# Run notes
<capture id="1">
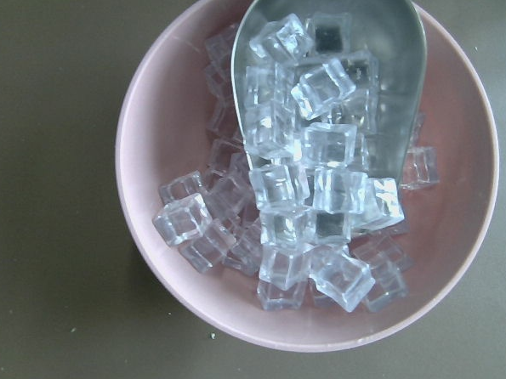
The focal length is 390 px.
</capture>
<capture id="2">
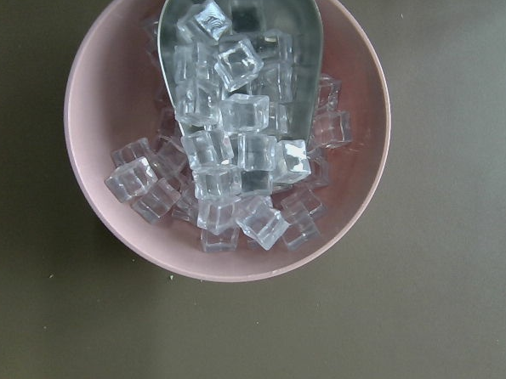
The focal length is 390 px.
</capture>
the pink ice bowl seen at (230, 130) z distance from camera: 0.247 m
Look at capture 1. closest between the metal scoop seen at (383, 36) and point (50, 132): the metal scoop seen at (383, 36)
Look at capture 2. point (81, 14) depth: 0.324 m
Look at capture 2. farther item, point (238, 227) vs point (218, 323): point (218, 323)
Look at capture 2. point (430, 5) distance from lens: 0.352 m
